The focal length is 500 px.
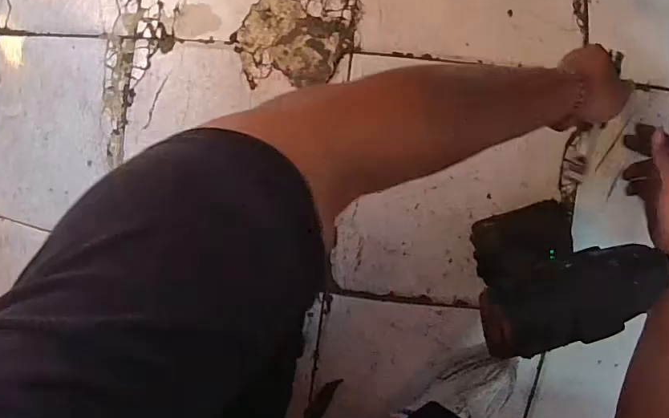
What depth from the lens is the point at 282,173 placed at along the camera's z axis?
220mm

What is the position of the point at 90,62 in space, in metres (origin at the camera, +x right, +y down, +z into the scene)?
(-0.350, -0.199, 0.625)

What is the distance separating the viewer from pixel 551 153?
56.9 cm

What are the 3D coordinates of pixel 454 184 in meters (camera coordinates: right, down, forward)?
(0.146, -0.027, 0.593)

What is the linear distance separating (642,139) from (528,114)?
0.799 ft

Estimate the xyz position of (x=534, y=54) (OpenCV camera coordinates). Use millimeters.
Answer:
(253, -182, 560)

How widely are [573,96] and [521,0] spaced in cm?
24.8

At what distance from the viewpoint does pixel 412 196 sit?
597mm

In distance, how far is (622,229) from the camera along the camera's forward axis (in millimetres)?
566

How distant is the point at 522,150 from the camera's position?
1.907 feet

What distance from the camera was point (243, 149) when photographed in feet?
0.72

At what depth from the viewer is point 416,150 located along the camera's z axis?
0.29 meters

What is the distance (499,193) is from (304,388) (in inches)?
14.64

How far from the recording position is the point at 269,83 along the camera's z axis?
0.59m

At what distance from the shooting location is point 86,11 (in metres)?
0.61

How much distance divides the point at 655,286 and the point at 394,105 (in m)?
0.27
